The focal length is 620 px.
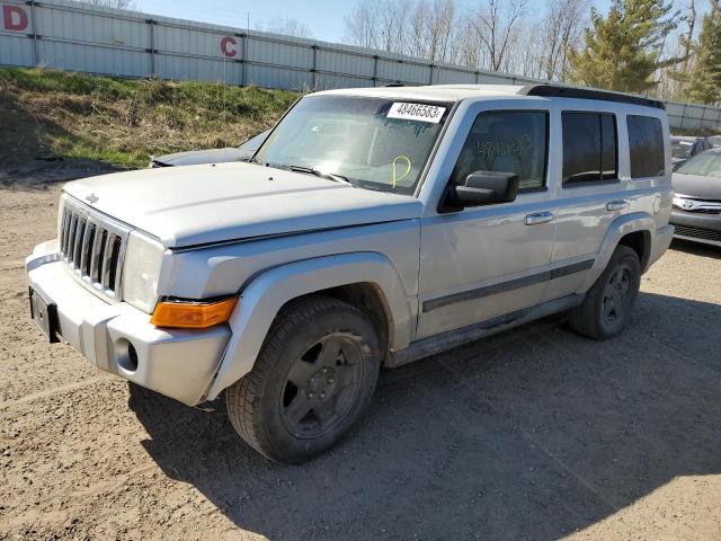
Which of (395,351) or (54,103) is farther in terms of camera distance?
(54,103)

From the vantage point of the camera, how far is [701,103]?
159 feet

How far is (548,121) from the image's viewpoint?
4.27 meters

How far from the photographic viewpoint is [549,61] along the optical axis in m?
53.6

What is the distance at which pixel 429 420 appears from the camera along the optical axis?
3.80m

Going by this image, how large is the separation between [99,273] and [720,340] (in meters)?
5.26

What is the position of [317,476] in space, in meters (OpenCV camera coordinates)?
(-0.23, 1.07, 3.20)

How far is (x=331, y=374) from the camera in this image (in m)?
3.33

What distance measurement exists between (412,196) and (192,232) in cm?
131

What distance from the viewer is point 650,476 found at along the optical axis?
3447 millimetres

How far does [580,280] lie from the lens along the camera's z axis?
4.80 meters

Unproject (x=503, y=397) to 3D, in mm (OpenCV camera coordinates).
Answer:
(970, 863, 4188)

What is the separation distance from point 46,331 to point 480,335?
257 cm

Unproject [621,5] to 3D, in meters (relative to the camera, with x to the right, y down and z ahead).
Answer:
(15.59, -15.86, 36.78)

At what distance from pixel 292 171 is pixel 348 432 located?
65.1 inches

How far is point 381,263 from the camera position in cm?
321

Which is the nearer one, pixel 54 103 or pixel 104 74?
pixel 54 103

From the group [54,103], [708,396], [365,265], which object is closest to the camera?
[365,265]

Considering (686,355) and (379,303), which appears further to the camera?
(686,355)

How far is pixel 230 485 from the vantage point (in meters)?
3.07

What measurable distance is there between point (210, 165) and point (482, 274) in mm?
2004

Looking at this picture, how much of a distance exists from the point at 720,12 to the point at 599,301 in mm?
53053

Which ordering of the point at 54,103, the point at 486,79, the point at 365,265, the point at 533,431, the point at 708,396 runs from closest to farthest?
the point at 365,265 → the point at 533,431 → the point at 708,396 → the point at 54,103 → the point at 486,79
